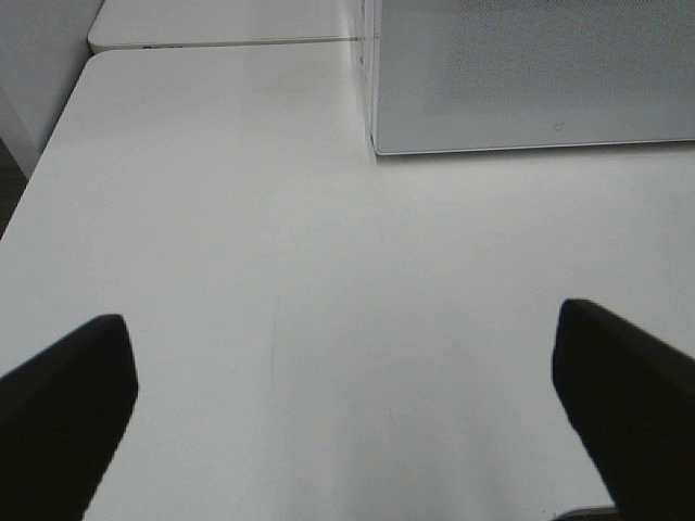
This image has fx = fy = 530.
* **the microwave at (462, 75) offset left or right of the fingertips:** right: 4 inches
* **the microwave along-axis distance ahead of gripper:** 15 inches
